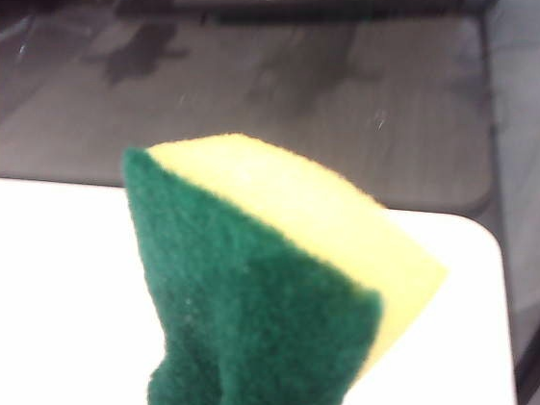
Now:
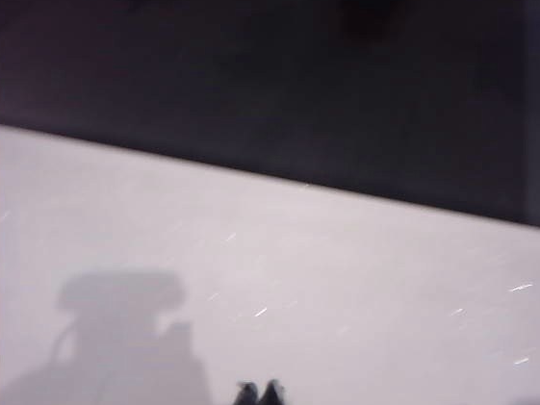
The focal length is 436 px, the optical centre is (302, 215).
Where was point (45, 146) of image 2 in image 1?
[69, 188]
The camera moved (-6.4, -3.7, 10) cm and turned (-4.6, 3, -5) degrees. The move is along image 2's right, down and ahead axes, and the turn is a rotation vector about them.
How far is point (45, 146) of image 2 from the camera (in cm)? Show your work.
Match in image 1: (69, 188)
Lens distortion: small
Without the rotation = (69, 188) rotated by (4.6, -3, 5) degrees = (41, 129)
Parallax in y = 129 − 146 = -17 px
Pixels from centre = 129 − 215 = -86 px
Depth = (focal length × move down − pixels from centre × move ahead) / parallax = (436 × (-3.7) − (-86) × 10) / (-17) = (-1613.2 − (-860)) / (-17) = -753.2 / (-17) = 44.3 cm
